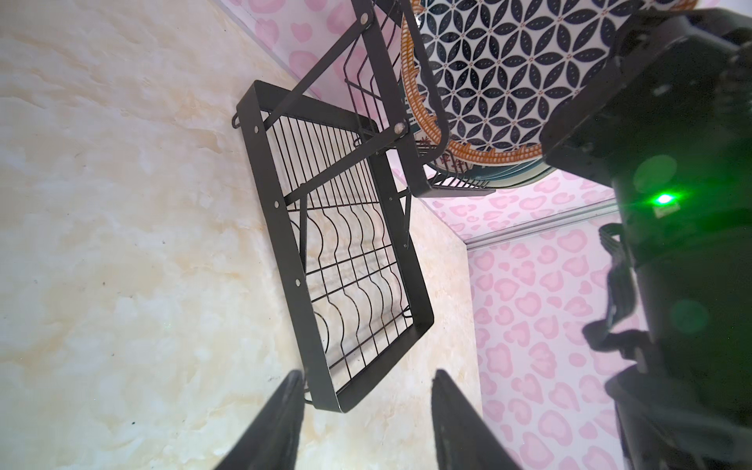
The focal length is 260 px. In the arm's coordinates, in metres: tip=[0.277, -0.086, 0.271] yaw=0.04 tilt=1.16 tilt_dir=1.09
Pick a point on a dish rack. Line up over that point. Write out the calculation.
Dish rack: at (338, 217)
Spot straight below the gripper: (160, 375)
Error right in the picture ~ 0.198 m
Error up in the picture ~ 0.238 m
Picture right, in the arm's axes = (cos(yaw), sin(yaw)) = (cos(0.04), sin(0.04)) = (0.999, 0.040)
Picture up, in the arm's axes = (-sin(yaw), cos(yaw)) = (-0.040, 0.999)
Move = error right * picture right + error up * picture up = 0.198 * (0.999, 0.040) + 0.238 * (-0.040, 0.999) = (0.188, 0.246) m
Target = tip + move = (0.277, -0.086) + (0.188, 0.246) = (0.465, 0.160) m
Length of the move = sqrt(0.188**2 + 0.246**2) = 0.310 m
Lined up to begin with (within 0.02 m)? 0.310 >= 0.02, so no
